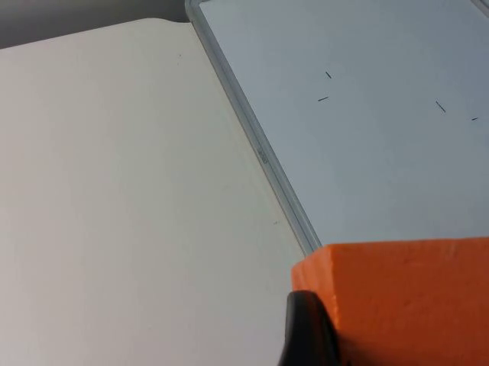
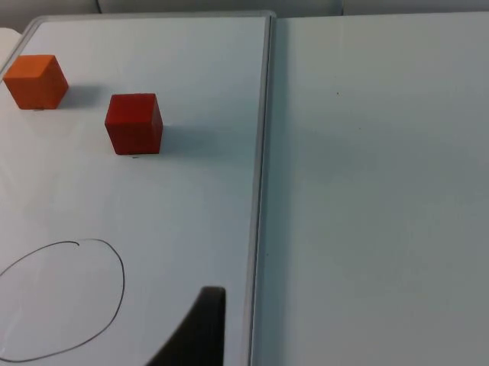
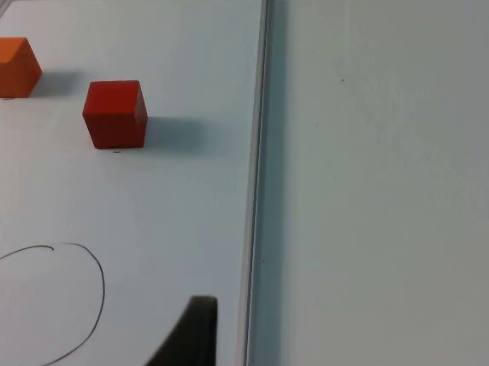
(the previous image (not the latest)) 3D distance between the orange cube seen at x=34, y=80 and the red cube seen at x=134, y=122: 168 millimeters
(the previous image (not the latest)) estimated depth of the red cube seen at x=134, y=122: 503 millimeters
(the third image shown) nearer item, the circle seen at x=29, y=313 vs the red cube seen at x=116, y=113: the circle
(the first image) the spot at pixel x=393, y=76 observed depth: 579 millimeters
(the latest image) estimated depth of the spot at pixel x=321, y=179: 507 millimeters
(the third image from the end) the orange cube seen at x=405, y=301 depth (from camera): 109 millimeters
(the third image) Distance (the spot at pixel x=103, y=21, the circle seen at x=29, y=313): 436 millimeters
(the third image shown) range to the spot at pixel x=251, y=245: 457 millimeters
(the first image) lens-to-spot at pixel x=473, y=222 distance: 461 millimeters
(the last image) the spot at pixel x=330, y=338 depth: 398 millimeters
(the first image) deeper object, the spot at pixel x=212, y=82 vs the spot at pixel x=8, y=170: the spot at pixel x=212, y=82
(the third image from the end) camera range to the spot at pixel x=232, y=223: 465 millimeters
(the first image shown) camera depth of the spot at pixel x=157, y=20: 653 millimeters
